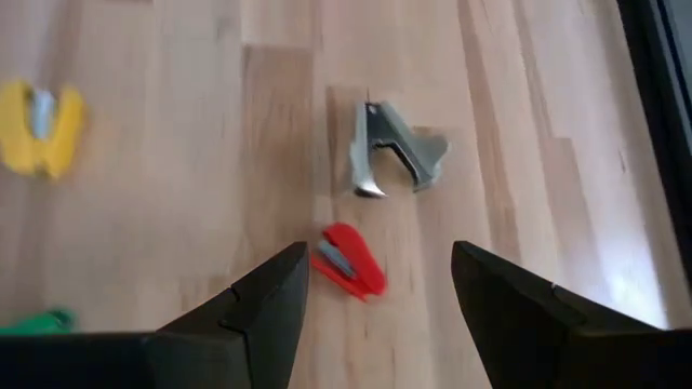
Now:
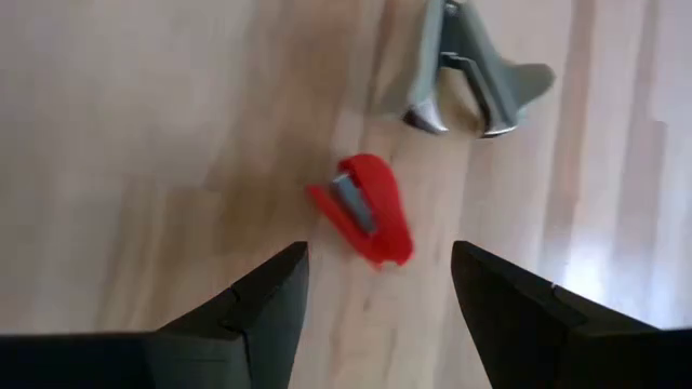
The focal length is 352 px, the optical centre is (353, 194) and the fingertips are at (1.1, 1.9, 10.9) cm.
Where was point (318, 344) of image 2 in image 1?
[334, 368]
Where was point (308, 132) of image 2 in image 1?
[296, 216]
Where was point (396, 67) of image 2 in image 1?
[344, 157]
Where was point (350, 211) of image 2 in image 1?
[335, 264]
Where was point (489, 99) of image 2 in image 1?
[412, 164]
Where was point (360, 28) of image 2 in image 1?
[315, 136]
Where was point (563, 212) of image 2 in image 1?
[505, 223]
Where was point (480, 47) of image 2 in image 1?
[398, 129]
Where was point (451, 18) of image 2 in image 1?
[375, 115]
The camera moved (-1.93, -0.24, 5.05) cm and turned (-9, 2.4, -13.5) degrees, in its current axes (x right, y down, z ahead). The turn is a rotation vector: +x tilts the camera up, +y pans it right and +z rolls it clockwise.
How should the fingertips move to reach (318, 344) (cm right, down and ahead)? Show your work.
Same point in image 1: (334, 368)
Lens distortion: small
Without the rotation = (334, 368) rotated by (9, -2.4, 13.5) degrees = (289, 295)
Shift in y = 295 - 344 = -49 px
Pixels from centre = 295 - 194 = 101 px
Depth = (focal length * move down - pixels from centre * move ahead) / shift = (352 * (-0.24) - 101 * 5.05) / (-49) = (-84.48 - 510.05) / (-49) = -594.53 / (-49) = 12.1 cm
Right of the camera = (x - centre x) * depth / focal length = (318 - 353) * 12.1 / 352 = -1.2 cm
Down from the camera = (y - centre y) * depth / focal length = (344 - 194) * 12.1 / 352 = 5.2 cm
From the fingertips = (right, down, depth) - fingertips = (-1.2, 5.2, 12.1) - (1.1, 1.9, 10.9) = (-2.3, 3.3, 1.2) cm
Would the fingertips close on that exact spot? no
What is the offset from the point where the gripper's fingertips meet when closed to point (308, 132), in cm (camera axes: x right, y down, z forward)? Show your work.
Same point in image 1: (296, 216)
Lens distortion: small
Without the rotation = (296, 216) rotated by (9, -2.4, 13.5) degrees = (283, 145)
Shift in x = 283 - 308 = -25 px
Pixels from centre = 283 - 353 = -70 px
Depth = (focal length * move right - pixels from centre * move ahead) / shift = (352 * (-1.93) - (-70) * 5.05) / (-25) = (-679.36 - (-353.5)) / (-25) = -325.86 / (-25) = 13.0 cm
Right of the camera = (x - centre x) * depth / focal length = (308 - 353) * 13.0 / 352 = -1.7 cm
Down from the camera = (y - centre y) * depth / focal length = (132 - 194) * 13.0 / 352 = -2.3 cm
From the fingertips = (right, down, depth) - fingertips = (-1.7, -2.3, 13.0) - (1.1, 1.9, 10.9) = (-2.8, -4.2, 2.1) cm
Would the fingertips close on that exact spot? no
